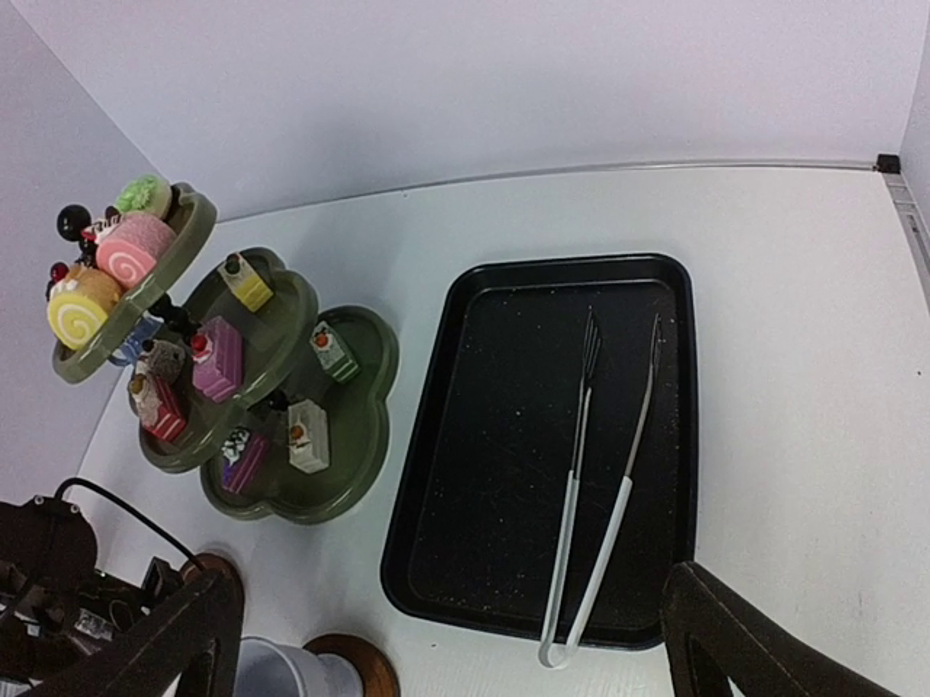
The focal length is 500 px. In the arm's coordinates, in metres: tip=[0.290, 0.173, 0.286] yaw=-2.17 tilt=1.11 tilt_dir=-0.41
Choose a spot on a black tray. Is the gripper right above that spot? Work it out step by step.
Black tray: at (470, 552)
Where the gripper would land: (596, 632)
Offset right in the image ≈ -0.096 m
Offset up in the image ≈ 0.075 m
Image right, in the arm's axes = (cos(yaw), sin(yaw)) = (cos(-2.17), sin(-2.17)) = (-0.564, -0.826)
Image up, in the arm's axes = (-sin(yaw), cos(yaw)) = (0.826, -0.564)
Move = offset right × image right + offset up × image up = -0.096 × (-0.564, -0.826) + 0.075 × (0.826, -0.564) = (0.116, 0.037) m
New position = tip + move = (0.290, 0.173) + (0.116, 0.037) = (0.406, 0.210) m
Distance to move = √(0.116² + 0.037²) = 0.122 m
Lined up (within 0.02 m)? 0.122 ≥ 0.02, so no
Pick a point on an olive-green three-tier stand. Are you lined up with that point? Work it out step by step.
Olive-green three-tier stand: at (279, 359)
Where the gripper would land: (596, 632)
Offset right in the image ≈ -0.192 m
Offset up in the image ≈ 0.197 m
Image right, in the arm's axes = (cos(yaw), sin(yaw)) = (cos(-2.17), sin(-2.17)) = (-0.564, -0.826)
Image up, in the arm's axes = (-sin(yaw), cos(yaw)) = (0.826, -0.564)
Move = offset right × image right + offset up × image up = -0.192 × (-0.564, -0.826) + 0.197 × (0.826, -0.564) = (0.271, 0.047) m
New position = tip + move = (0.290, 0.173) + (0.271, 0.047) = (0.561, 0.220) m
Distance to move = √(0.271² + 0.047²) = 0.275 m
Lined up (within 0.02 m)? 0.275 ≥ 0.02, so no
